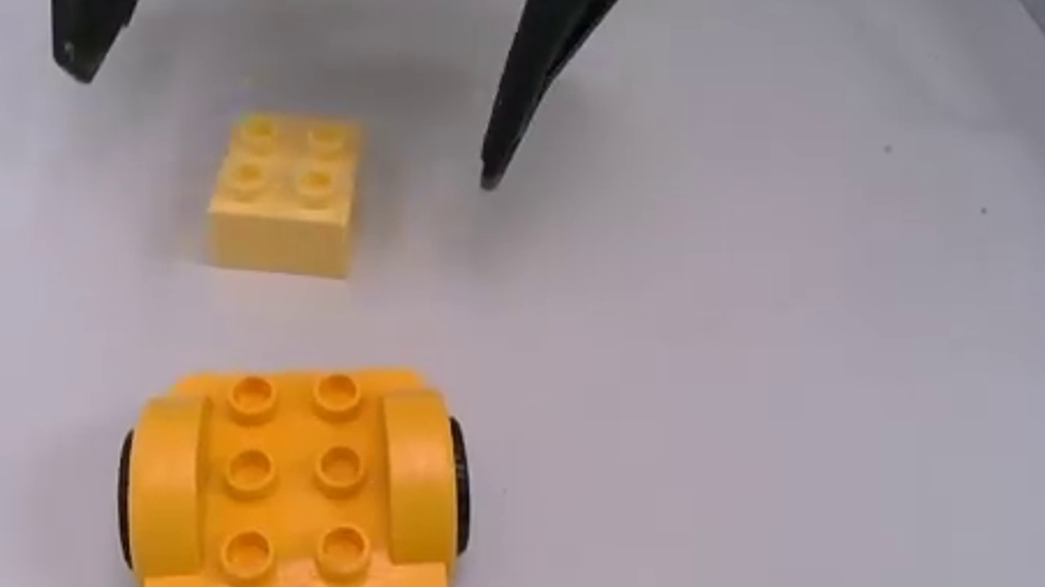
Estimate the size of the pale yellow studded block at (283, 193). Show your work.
Actual size: about 3.2 cm
Endpoints: (215, 187), (351, 200)
Size in pixels = sqrt((351 - 215)^2 + (200 - 187)^2) = 137 px
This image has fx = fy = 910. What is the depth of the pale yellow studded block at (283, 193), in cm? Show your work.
Depth = focal length * actual size / size in pixels = 910 * 3.2 / 137 = 21.3 cm
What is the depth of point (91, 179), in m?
0.23
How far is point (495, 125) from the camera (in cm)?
19.0
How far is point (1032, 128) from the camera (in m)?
0.28
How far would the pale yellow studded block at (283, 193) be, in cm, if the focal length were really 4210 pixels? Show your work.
Depth = focal length * actual size / size in pixels = 4210 * 3.2 / 137 = 98.3 cm
